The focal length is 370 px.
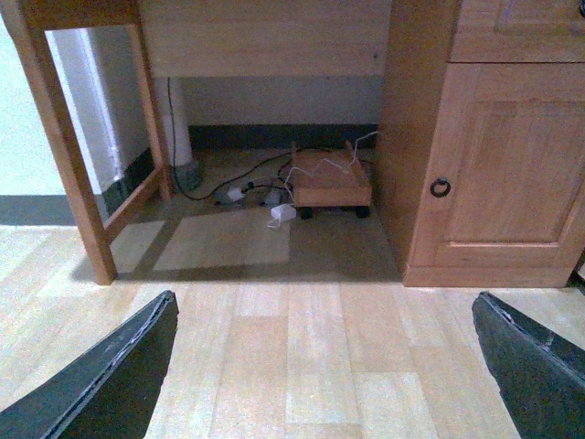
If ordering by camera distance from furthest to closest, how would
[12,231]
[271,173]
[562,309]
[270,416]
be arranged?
[271,173] → [12,231] → [562,309] → [270,416]

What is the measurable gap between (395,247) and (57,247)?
3.243 ft

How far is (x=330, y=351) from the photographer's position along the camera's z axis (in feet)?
2.486

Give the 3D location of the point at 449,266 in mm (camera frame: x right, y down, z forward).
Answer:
(385, 105, 893)

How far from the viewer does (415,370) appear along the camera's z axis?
0.714 m

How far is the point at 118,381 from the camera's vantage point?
7.2 centimetres

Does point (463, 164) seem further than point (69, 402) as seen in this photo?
Yes

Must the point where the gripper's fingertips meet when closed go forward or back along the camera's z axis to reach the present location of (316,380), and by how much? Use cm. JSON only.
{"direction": "forward", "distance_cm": 60.0}

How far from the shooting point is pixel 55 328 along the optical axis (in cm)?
80.8

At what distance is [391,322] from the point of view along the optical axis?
0.827m

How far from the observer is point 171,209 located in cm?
128.4

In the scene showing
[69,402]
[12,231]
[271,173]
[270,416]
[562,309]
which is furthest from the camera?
[271,173]

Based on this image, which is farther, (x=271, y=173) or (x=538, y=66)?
(x=271, y=173)

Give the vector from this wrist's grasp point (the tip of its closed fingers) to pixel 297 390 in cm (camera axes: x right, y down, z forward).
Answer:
(0.1, 29.0, 58.1)

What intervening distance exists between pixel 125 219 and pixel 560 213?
109.7 cm

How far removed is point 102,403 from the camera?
6.8 cm

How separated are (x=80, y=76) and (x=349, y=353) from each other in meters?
1.005

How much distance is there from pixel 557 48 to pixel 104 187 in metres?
1.188

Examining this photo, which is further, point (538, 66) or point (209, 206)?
point (209, 206)

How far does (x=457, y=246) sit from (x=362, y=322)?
291 mm

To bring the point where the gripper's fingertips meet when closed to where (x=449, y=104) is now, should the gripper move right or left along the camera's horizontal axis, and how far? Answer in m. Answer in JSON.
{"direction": "right", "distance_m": 0.296}

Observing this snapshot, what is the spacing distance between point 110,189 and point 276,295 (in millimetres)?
667

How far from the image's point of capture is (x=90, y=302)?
884 millimetres

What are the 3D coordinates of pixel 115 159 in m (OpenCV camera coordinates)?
(-0.569, -0.206, 1.163)

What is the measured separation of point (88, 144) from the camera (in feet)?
3.444

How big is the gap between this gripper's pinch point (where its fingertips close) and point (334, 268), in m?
0.908

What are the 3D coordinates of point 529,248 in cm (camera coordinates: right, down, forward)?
(56.6, 5.8, 86.3)
